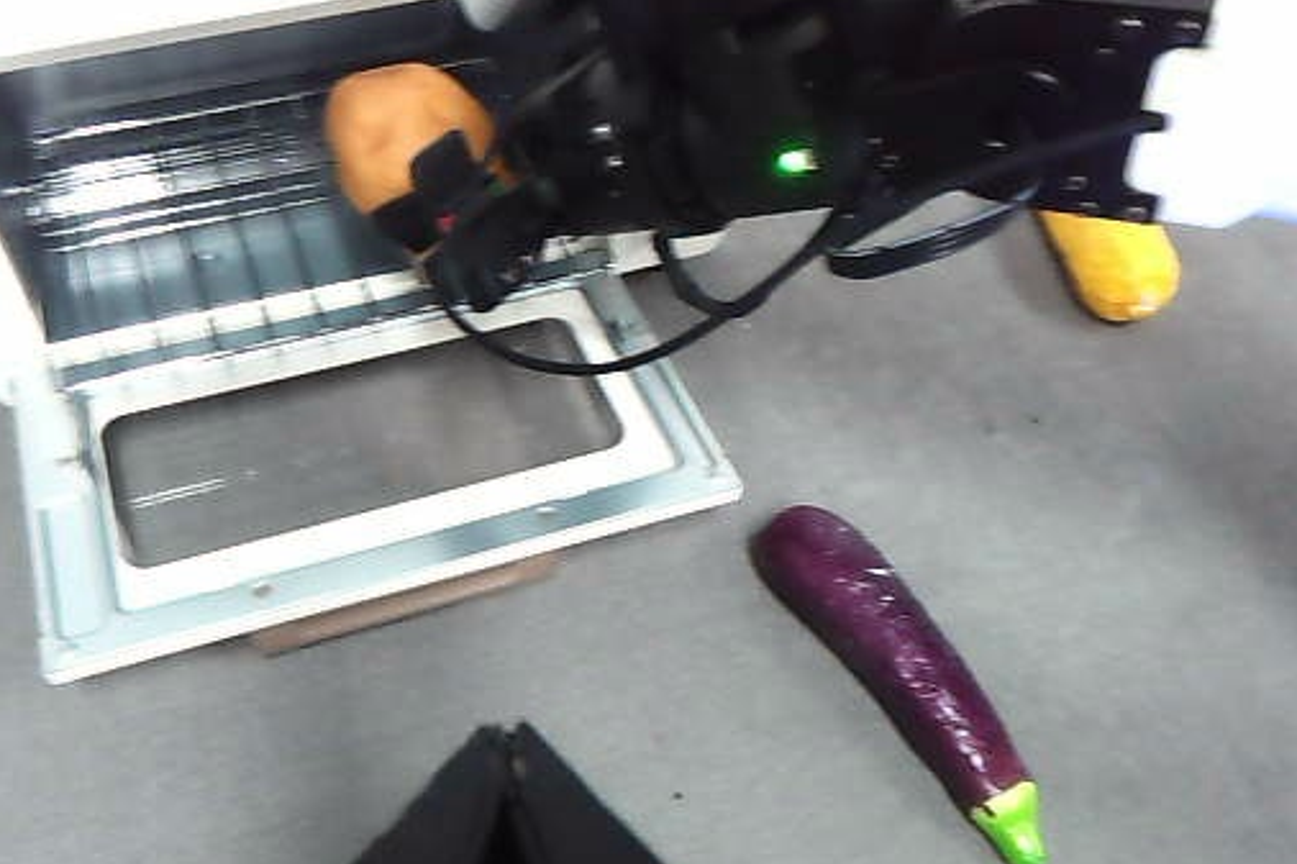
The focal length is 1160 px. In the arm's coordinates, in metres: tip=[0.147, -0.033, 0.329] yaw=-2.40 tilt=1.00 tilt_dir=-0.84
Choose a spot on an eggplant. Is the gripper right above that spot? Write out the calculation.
Eggplant: at (818, 562)
Where the gripper would land: below the picture
Offset right in the picture ≈ 0.135 m
Offset up in the picture ≈ 0.226 m
Picture right, in the arm's axes = (cos(yaw), sin(yaw)) = (cos(-2.40), sin(-2.40)) = (-0.737, -0.675)
Picture up, in the arm's axes = (-sin(yaw), cos(yaw)) = (0.675, -0.737)
Move = offset right * picture right + offset up * picture up = 0.135 * (-0.737, -0.675) + 0.226 * (0.675, -0.737) = (0.053, -0.258) m
Target = tip + move = (0.147, -0.033) + (0.053, -0.258) = (0.200, -0.291) m
Distance to move = sqrt(0.053^2 + (-0.258)^2) = 0.263 m
Lined up (within 0.02 m)? 0.263 >= 0.02, so no
